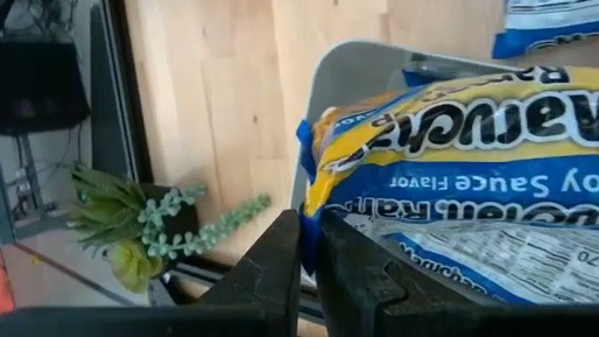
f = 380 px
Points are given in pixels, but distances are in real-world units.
The spot at (228, 111) and the spot at (347, 318) sit about 0.29 m from each other.
From the viewpoint of this photo, the spot at (5, 295) is 3.86 m away.
The spot at (94, 123) has a depth from the camera of 2.20 m.
The depth of the spot at (347, 318) is 0.08 m.
